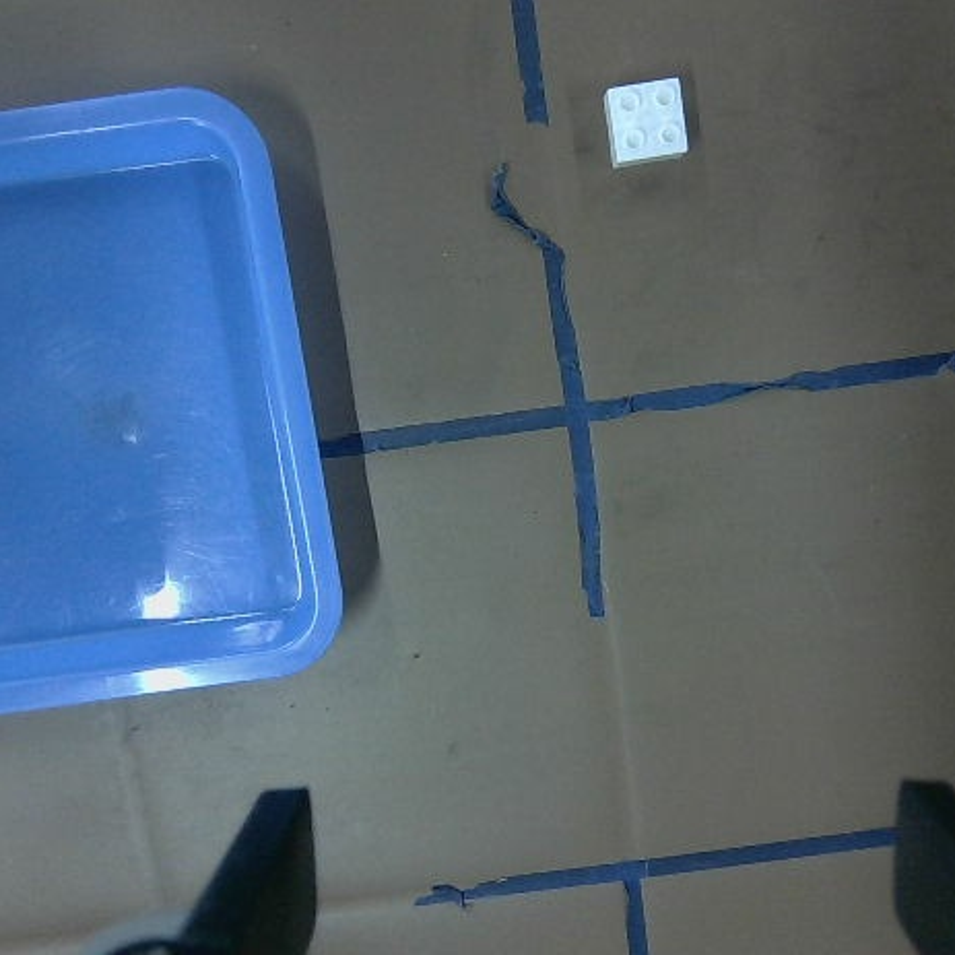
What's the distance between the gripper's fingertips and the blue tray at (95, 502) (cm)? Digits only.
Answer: 37
